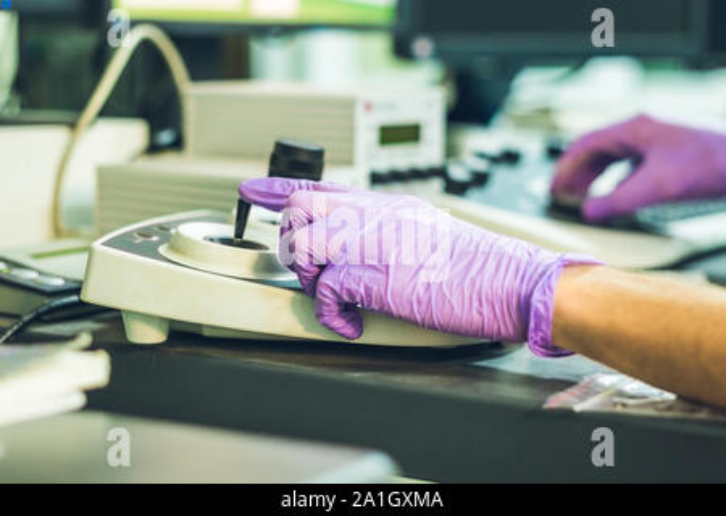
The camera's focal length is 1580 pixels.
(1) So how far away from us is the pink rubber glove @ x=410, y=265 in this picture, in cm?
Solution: 79.4
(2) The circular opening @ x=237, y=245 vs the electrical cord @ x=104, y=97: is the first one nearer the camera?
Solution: yes
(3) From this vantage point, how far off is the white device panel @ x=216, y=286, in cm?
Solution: 79.9
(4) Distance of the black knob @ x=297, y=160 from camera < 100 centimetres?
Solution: yes
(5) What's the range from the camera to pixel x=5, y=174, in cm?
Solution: 111.4
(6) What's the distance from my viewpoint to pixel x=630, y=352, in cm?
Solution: 77.2
